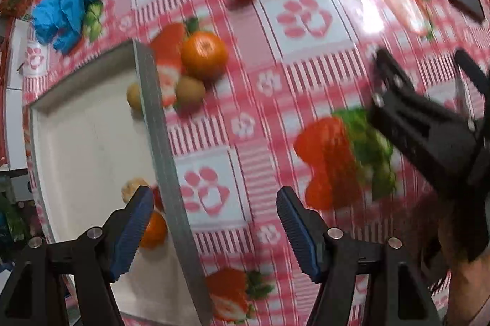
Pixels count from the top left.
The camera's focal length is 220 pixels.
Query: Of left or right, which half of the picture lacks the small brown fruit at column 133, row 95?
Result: right
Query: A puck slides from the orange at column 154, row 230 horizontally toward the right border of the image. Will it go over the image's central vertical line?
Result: yes
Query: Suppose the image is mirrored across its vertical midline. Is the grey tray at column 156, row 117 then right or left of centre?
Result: right
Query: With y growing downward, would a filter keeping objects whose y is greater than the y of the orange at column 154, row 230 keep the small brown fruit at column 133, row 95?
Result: no
